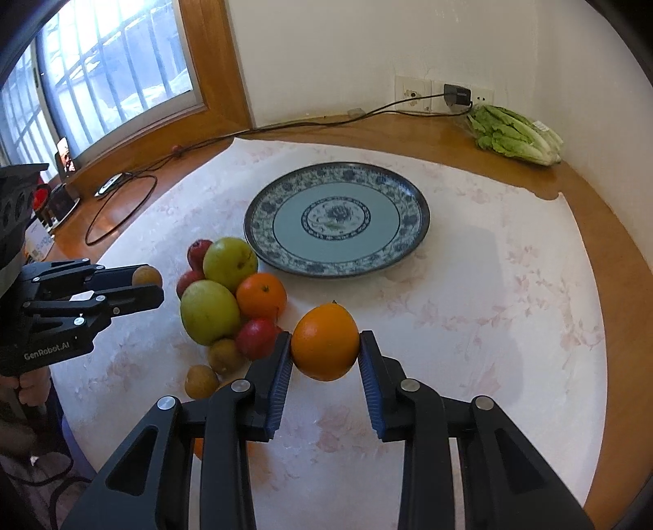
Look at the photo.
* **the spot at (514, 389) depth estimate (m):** 0.126
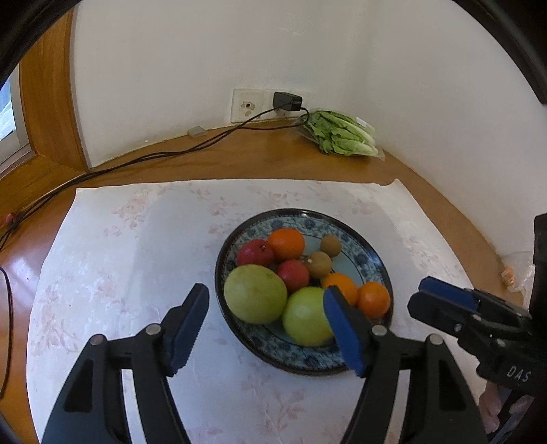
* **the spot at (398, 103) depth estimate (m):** 0.456
